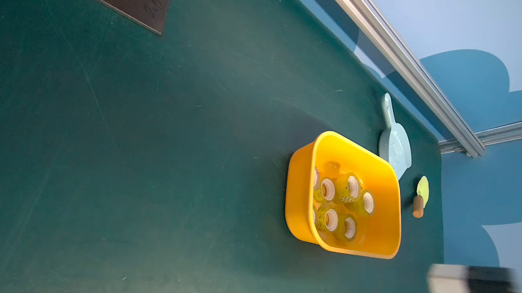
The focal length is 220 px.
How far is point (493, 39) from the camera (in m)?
0.452
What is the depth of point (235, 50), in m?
0.322
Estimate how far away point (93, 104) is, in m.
0.220
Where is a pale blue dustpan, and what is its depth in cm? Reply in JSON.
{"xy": [394, 144], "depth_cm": 52.4}
